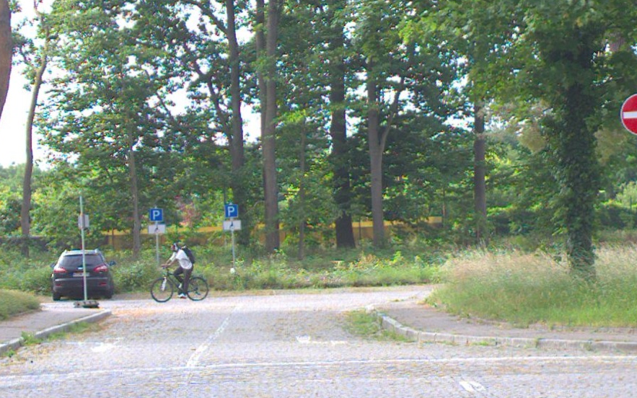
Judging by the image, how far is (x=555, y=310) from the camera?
37885mm

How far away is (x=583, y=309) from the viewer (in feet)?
122

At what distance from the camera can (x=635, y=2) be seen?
36817 millimetres

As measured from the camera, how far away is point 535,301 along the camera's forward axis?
40.5 m

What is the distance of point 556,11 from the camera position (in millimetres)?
36793

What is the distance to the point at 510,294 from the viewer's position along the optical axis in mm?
44431

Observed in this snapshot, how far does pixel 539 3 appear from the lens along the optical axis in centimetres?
3824

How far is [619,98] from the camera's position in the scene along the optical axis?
134 feet

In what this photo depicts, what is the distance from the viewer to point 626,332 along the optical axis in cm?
3486
